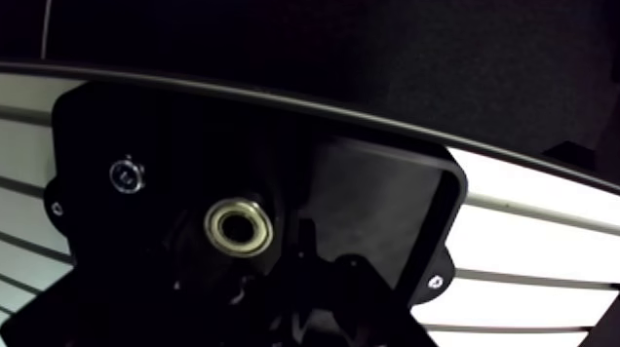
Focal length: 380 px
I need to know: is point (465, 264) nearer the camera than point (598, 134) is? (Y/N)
Y.
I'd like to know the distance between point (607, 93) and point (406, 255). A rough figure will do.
56 inches.
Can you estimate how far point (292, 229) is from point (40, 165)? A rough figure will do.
6 inches.
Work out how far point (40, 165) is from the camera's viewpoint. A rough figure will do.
7 inches.
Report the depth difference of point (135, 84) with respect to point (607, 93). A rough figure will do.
-35 inches.
